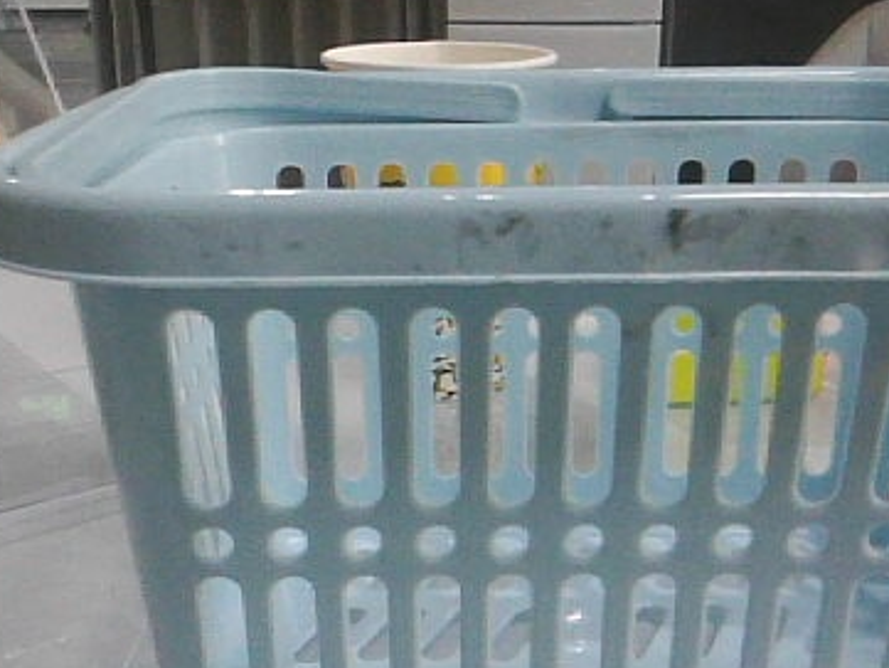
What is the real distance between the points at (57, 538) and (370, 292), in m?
0.283
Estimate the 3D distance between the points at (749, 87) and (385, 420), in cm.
24.4
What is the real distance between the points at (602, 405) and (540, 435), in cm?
1.7
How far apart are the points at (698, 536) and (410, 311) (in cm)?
9.4
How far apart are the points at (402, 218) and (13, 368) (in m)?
0.520
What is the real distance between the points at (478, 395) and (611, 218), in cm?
5.9
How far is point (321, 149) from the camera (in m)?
0.458
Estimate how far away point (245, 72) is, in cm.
44.9
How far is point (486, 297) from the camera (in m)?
0.281
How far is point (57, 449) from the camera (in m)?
0.586
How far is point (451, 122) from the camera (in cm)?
45.9
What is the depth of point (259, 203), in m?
0.252
